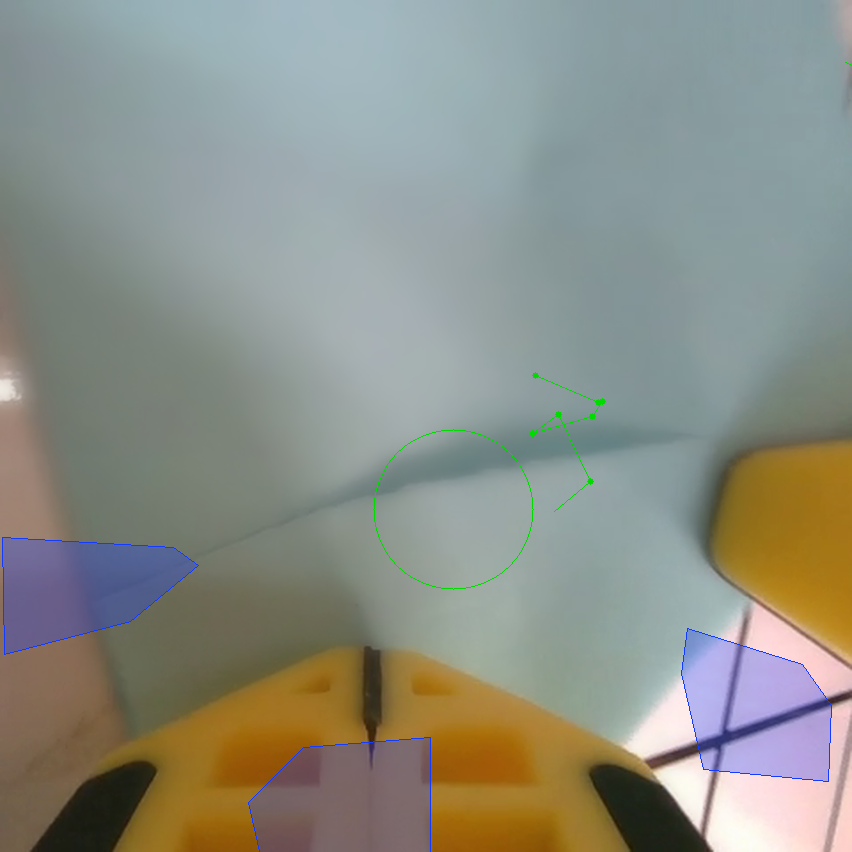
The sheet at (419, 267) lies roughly 2.3 inches from the fingertips.
